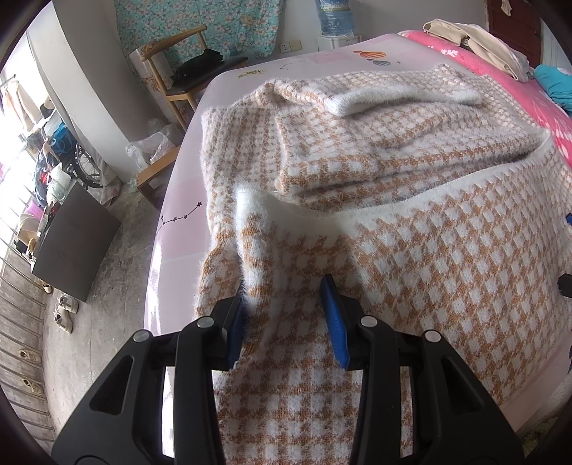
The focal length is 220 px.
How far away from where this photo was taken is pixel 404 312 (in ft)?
0.312

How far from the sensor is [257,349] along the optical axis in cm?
10.2

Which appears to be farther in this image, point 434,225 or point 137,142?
point 137,142

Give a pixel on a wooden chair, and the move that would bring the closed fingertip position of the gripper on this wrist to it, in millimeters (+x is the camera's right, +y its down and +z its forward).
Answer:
(205,78), offset (-385, -739, 680)

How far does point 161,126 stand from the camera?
123.6 cm

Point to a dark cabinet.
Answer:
(75, 236)

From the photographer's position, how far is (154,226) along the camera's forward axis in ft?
3.024

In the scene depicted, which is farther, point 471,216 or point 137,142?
point 137,142

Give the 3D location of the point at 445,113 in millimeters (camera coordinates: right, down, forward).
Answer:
(146, -105, 143)

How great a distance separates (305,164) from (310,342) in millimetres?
109

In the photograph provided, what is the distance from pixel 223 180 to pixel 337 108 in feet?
0.372

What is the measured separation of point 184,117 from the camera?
3.737ft

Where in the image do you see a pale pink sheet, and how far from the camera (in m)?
[179,200], 0.213 m

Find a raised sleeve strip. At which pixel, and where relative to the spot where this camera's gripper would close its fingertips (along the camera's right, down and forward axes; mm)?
(254, 247), offset (-15, -26, -29)

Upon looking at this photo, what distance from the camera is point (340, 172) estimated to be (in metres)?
0.136

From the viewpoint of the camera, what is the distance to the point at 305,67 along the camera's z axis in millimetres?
373

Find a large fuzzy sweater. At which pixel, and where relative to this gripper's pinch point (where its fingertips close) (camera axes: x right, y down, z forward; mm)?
[411, 172], offset (87, -73, 1)

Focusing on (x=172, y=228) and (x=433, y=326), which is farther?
(x=172, y=228)

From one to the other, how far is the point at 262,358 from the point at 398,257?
0.090m

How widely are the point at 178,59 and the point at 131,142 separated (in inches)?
29.72

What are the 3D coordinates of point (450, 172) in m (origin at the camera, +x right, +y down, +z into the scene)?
(0.118, -0.040, 0.123)

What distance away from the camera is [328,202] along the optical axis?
144 mm
